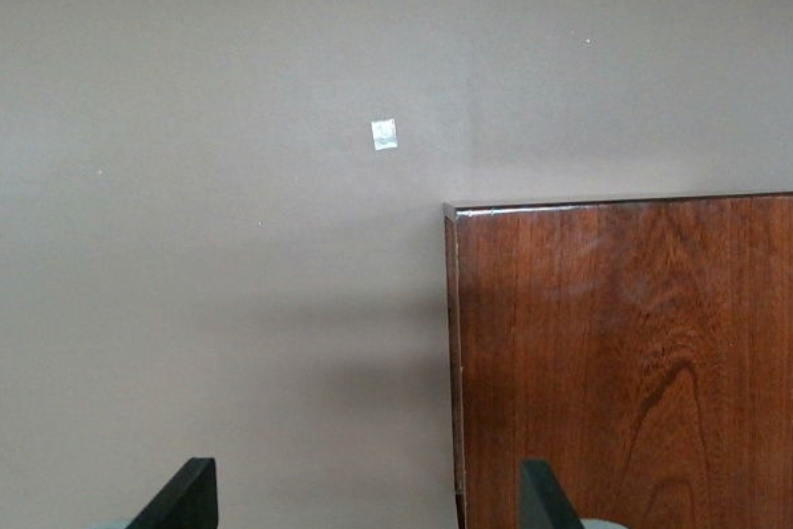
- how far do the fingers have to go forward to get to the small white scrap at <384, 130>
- 39.5 centimetres.
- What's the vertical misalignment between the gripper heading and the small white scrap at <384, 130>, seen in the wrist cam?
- 18.2 centimetres up.
